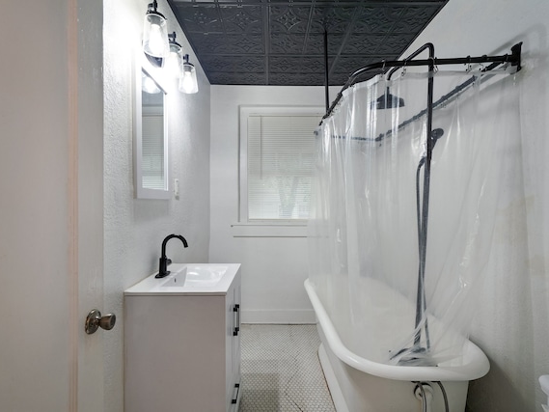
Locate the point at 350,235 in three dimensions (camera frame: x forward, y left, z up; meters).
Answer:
(1.19, -0.37, -0.15)

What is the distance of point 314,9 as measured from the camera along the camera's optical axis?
1555 millimetres

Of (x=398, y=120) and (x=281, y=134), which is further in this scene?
(x=281, y=134)

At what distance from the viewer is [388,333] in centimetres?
112

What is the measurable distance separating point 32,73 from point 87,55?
0.61 feet

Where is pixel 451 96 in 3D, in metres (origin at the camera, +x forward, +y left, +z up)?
(1.10, -0.80, 0.49)

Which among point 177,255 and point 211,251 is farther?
point 211,251

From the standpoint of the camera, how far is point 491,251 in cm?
116

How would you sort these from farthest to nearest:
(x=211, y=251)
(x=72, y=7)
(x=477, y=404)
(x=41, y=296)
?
1. (x=211, y=251)
2. (x=477, y=404)
3. (x=72, y=7)
4. (x=41, y=296)

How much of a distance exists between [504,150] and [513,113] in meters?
0.16

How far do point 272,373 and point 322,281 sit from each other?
80 cm

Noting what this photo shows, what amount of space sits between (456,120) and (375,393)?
4.07 feet

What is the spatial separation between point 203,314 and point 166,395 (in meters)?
0.38

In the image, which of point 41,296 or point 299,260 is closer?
point 41,296

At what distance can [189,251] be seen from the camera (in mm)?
1864

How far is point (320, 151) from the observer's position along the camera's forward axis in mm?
1707

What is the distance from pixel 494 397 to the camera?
1.12 metres

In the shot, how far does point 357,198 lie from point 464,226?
0.45m

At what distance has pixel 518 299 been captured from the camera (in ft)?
3.41

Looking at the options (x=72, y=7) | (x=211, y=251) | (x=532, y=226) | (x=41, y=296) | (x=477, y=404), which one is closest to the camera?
(x=41, y=296)

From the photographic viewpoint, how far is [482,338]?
1193 mm

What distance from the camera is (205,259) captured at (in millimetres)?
2312

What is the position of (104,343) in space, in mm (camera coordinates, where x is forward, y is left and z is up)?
(908, 641, -521)
